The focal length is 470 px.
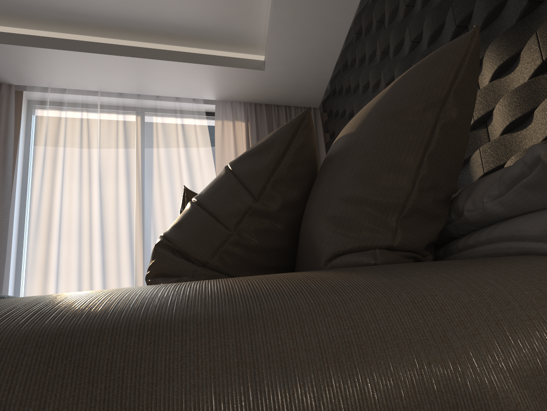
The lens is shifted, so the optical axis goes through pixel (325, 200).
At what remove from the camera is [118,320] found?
43 centimetres

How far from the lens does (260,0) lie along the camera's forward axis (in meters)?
3.16

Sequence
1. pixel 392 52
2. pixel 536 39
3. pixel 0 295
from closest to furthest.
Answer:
pixel 0 295 → pixel 536 39 → pixel 392 52

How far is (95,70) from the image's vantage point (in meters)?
3.46

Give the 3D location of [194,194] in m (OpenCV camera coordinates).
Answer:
(-0.40, -0.02, 1.45)

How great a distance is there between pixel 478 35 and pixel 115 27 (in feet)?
10.1

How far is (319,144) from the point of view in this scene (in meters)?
4.32

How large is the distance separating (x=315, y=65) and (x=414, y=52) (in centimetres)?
152

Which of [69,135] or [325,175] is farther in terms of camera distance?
[69,135]

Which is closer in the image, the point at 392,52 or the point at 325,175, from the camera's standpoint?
the point at 325,175

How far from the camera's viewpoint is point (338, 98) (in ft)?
12.3

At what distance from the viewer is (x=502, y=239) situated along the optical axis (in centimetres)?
77

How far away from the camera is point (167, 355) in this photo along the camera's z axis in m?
0.40

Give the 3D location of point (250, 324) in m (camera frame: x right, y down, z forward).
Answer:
(-0.07, 0.11, 0.43)

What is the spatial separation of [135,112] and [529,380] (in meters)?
3.91

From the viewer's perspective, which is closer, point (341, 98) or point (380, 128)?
point (380, 128)

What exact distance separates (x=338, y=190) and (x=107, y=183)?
312 centimetres

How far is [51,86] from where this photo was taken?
3622 millimetres

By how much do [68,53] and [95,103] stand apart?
0.59m

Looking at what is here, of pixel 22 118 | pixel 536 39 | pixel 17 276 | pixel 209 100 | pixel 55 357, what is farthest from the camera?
pixel 209 100

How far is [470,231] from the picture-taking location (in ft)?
3.13

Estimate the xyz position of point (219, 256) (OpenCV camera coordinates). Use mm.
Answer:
(-235, 123, 1049)

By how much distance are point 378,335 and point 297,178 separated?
0.69 metres
